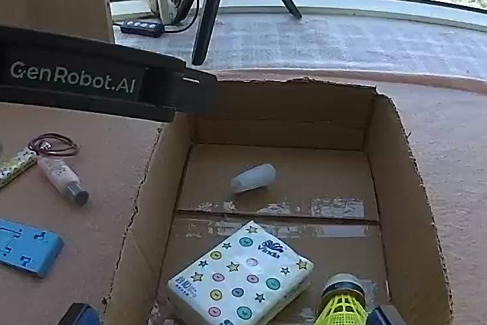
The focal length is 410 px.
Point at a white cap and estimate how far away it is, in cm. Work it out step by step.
Position in the image: (254, 178)
Endpoints: (230, 185), (275, 172)
Apparent span = √((275 − 230)² + (185 − 172)²) = 47 px
Physical span ≈ 3.6 cm
Distance from the camera = focal length × physical span ÷ apparent span = 410 × 3.6 ÷ 47 = 31.4 cm
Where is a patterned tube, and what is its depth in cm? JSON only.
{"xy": [16, 161], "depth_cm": 35.0}
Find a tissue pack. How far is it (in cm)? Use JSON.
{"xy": [240, 286], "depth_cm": 22.8}
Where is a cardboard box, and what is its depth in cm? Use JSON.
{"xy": [417, 205], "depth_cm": 23.3}
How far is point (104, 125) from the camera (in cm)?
39.2
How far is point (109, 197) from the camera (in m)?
0.33
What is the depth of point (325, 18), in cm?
54.7
